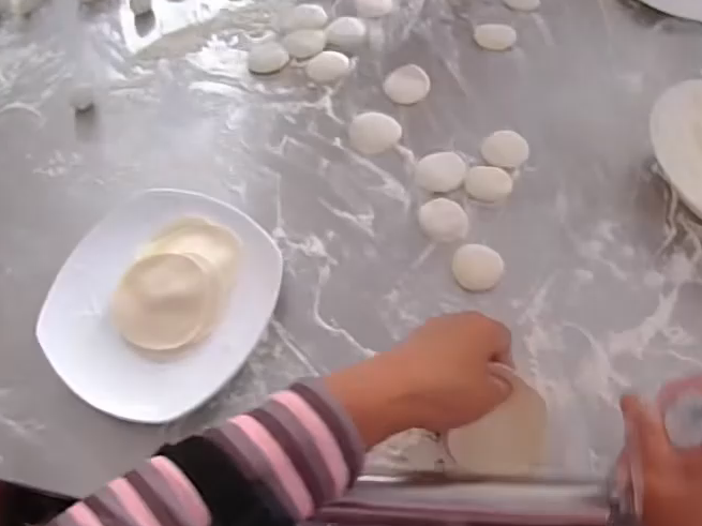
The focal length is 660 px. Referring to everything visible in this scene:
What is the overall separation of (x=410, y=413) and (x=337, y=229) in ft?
0.705

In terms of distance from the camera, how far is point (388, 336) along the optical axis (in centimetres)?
46.7

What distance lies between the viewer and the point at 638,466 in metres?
0.315

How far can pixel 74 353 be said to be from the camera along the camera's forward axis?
0.460m

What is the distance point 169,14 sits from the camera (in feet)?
2.295

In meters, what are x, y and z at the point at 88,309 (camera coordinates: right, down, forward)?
(-0.205, 0.030, 0.483)

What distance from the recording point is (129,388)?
17.60 inches

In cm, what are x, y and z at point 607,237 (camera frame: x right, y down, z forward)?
(20.2, -2.4, 49.6)

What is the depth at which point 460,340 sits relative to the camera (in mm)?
361

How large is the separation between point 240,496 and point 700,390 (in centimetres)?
24.0

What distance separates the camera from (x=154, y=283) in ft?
1.572

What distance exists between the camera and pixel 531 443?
0.412 meters

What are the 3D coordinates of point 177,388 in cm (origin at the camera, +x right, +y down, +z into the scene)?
(-12.4, 8.5, 44.8)

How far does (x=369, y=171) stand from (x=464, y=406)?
24.9 centimetres

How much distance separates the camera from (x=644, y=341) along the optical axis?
0.448 meters
